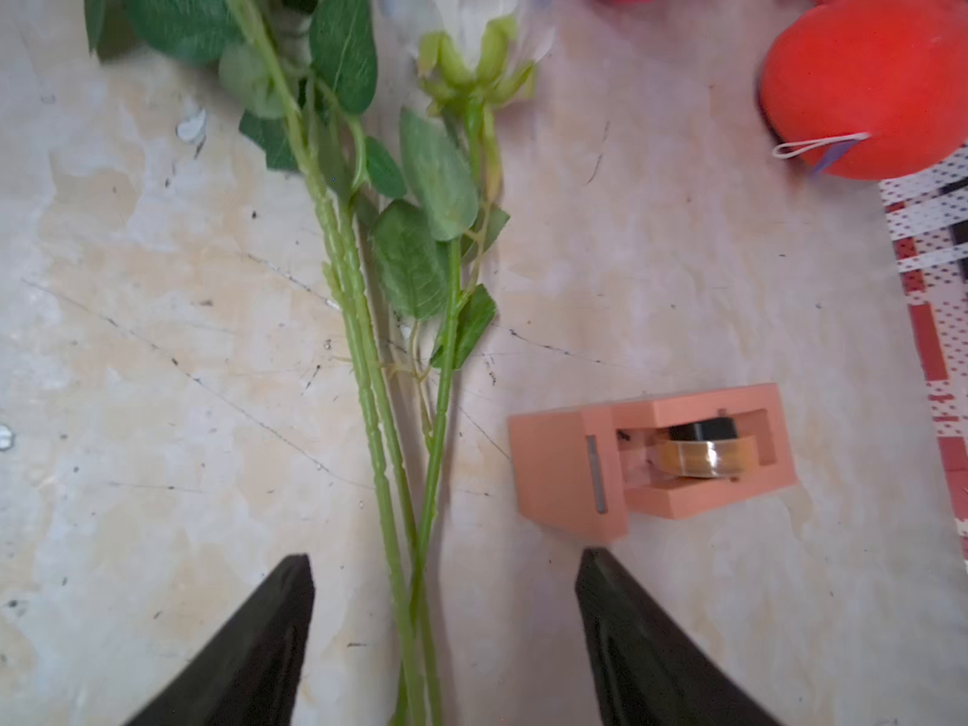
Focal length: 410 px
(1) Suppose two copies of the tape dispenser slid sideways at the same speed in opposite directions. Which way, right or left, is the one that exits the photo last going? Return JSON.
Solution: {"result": "left"}
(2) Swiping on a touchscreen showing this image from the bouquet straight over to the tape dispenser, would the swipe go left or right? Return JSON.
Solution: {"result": "right"}
